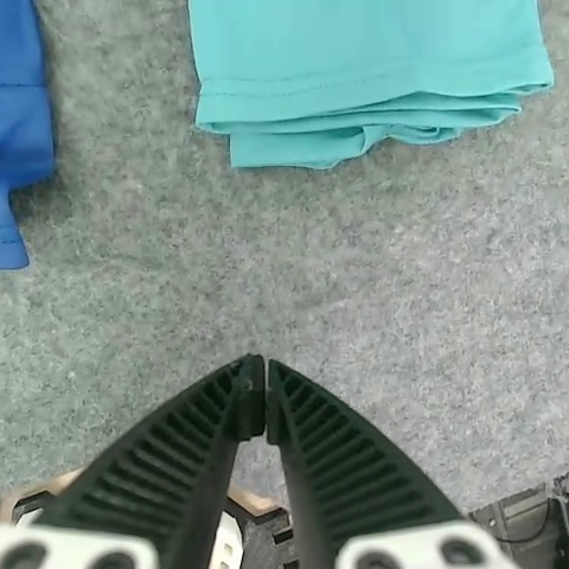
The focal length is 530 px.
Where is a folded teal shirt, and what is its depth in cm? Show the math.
Position in the image: (369, 71)
Edges: (200, 84), (551, 84)
Size in the image = 551 − 200 = 351 px
Physical size ≈ 14.7 cm
Depth = focal length × physical size / size in the image = 530 × 14.7 / 351 = 22.2 cm
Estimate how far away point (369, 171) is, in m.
0.251
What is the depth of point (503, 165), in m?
0.261
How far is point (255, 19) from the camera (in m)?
0.214
